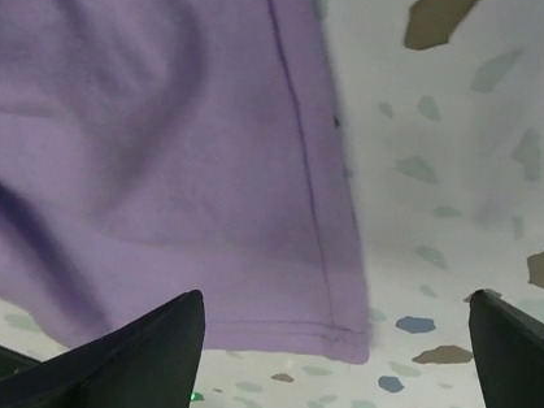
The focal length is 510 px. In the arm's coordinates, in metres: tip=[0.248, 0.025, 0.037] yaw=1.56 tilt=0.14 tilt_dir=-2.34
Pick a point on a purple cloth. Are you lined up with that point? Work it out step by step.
Purple cloth: pixel (129, 142)
Going straight down, the gripper lands at: (345, 225)
Gap right in the picture ≈ -0.067 m
Gap up in the picture ≈ 0.029 m
Picture right, in the arm's axes = (cos(yaw), sin(yaw)) = (cos(1.56), sin(1.56)) = (0.011, 1.000)
Picture up, in the arm's axes = (-sin(yaw), cos(yaw)) = (-1.000, 0.011)
Move = gap right × picture right + gap up × picture up = -0.067 × (0.011, 1.000) + 0.029 × (-1.000, 0.011) = (-0.030, -0.067) m
New position = tip + move = (0.248, 0.025) + (-0.030, -0.067) = (0.218, -0.042) m
Length of the move = √((-0.030)² + (-0.067)²) = 0.073 m
Lined up (within 0.02 m)? 0.073 ≥ 0.02, so no
